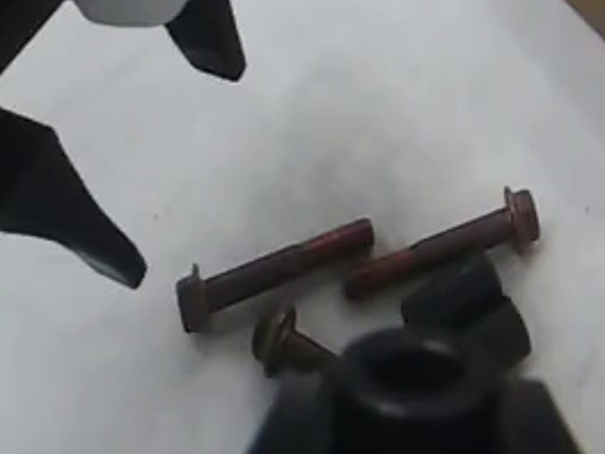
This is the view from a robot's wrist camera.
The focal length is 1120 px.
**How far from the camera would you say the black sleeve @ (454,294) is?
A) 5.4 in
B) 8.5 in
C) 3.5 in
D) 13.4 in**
D) 13.4 in

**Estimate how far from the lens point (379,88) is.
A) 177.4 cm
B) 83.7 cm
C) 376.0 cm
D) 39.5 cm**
D) 39.5 cm

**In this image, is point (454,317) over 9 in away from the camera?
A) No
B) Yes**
B) Yes

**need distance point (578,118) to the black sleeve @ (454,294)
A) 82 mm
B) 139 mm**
A) 82 mm

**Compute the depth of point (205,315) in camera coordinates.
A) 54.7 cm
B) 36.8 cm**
B) 36.8 cm

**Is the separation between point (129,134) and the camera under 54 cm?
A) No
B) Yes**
B) Yes

